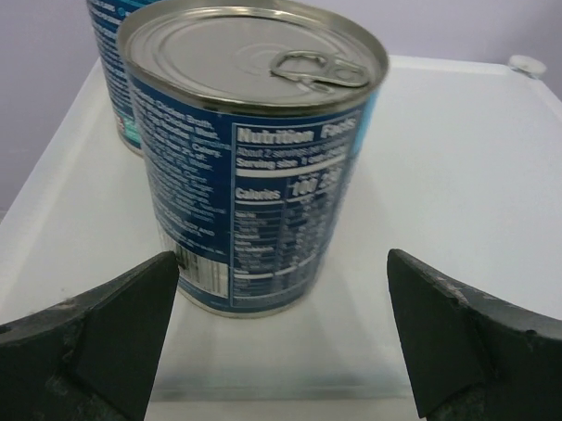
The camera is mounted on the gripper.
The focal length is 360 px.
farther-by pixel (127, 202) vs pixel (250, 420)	2.3 inches
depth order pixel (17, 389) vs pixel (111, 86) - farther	Pixel (111, 86)
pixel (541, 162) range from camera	10.3 inches
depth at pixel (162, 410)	5.7 inches
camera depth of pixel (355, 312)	6.8 inches
